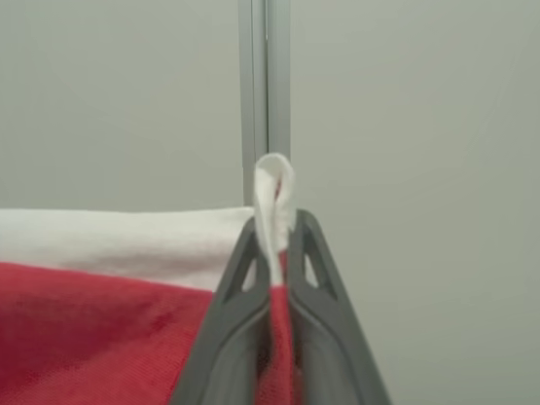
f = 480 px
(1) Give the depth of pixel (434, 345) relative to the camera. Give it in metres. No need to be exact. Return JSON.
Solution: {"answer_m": 0.67}
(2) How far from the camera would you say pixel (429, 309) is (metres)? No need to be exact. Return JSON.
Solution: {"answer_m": 0.66}
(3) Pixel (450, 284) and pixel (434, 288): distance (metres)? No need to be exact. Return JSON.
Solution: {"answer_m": 0.02}
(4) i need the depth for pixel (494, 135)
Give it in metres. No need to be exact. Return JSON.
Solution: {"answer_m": 0.60}
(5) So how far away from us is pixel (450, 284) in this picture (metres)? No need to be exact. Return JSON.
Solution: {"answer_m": 0.65}
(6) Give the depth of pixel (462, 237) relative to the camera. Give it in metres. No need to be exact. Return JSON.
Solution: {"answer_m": 0.63}
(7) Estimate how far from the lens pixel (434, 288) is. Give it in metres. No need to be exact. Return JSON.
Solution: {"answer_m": 0.66}
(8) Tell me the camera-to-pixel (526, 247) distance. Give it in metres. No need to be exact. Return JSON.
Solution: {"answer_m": 0.62}
